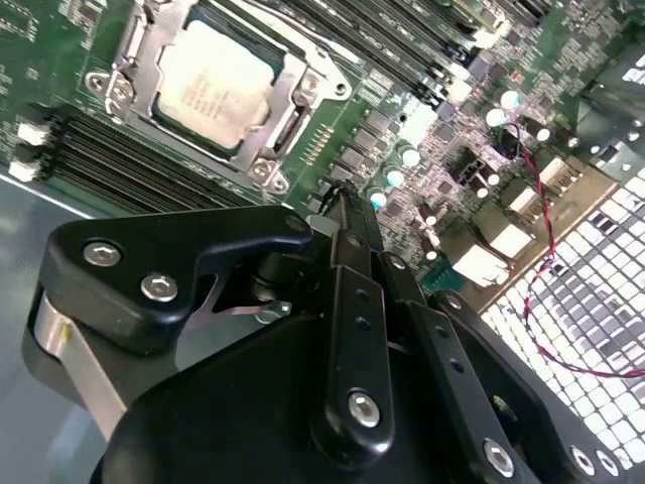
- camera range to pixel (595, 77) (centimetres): 18
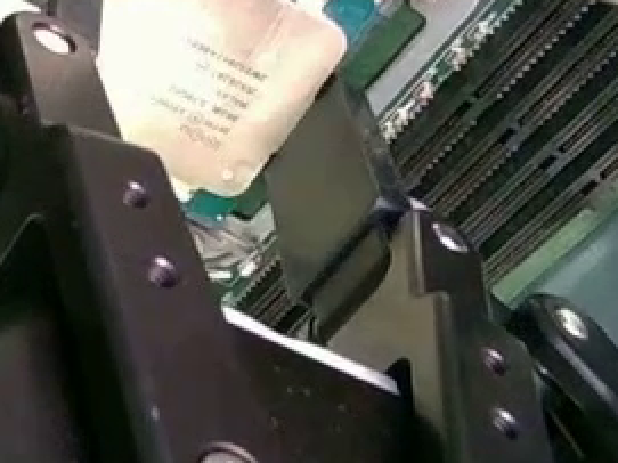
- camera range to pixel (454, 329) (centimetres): 10
